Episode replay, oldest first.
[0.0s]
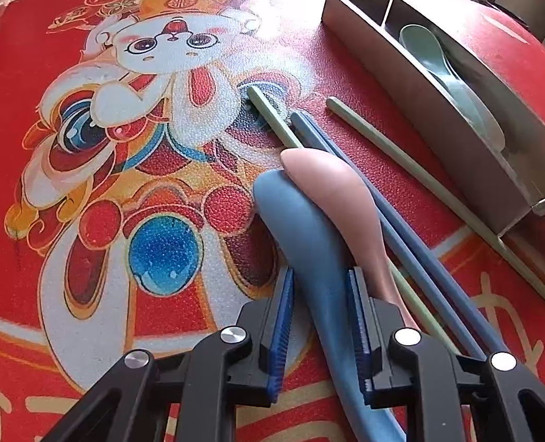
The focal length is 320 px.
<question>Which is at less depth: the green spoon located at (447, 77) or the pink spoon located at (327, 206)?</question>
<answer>The pink spoon is nearer.</answer>
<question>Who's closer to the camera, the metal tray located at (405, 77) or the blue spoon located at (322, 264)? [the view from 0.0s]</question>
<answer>Pretty sure it's the blue spoon.</answer>
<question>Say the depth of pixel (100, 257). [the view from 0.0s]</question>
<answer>Approximately 13.3 centimeters.</answer>
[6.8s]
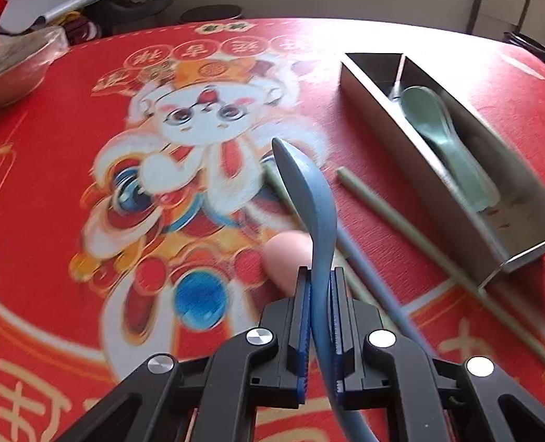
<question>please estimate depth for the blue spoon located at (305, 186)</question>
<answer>12.3 centimeters, roughly.</answer>
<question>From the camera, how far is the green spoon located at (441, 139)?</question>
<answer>Depth: 24.6 centimeters.</answer>
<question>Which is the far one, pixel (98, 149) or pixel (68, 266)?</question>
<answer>Pixel (98, 149), I'd say.</answer>
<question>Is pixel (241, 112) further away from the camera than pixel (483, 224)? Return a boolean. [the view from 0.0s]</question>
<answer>True</answer>
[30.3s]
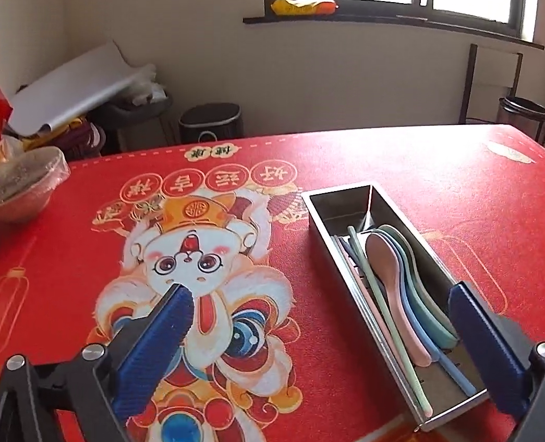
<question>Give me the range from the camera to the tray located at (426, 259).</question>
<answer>Looks like 28.6 centimeters.</answer>
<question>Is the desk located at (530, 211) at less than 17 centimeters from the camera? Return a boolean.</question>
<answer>False</answer>
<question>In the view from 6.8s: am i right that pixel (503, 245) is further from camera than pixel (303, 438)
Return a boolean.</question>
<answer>True</answer>
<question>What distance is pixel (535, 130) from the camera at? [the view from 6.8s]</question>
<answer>Around 29.9 centimeters.</answer>
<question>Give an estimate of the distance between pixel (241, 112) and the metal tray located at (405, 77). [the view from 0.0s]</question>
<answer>~11.2 centimeters</answer>
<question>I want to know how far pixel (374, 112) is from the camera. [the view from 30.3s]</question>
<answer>I'd say 130.6 centimeters.</answer>
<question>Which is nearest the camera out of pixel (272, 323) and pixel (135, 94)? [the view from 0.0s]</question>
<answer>The nearer one is pixel (272, 323).</answer>
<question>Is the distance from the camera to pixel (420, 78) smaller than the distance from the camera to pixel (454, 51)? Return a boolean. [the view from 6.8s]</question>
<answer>True</answer>
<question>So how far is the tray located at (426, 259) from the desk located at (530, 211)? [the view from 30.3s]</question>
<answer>Estimated: 24.6 centimeters.</answer>
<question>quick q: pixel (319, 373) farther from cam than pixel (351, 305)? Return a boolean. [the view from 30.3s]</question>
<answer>False</answer>
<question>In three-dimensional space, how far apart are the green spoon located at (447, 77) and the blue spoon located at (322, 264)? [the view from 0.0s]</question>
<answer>That's roughly 19.8 centimeters.</answer>
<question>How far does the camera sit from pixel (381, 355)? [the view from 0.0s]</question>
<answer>It's about 7.2 centimeters away.</answer>
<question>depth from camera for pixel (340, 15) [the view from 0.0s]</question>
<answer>That's 24.1 centimeters.</answer>
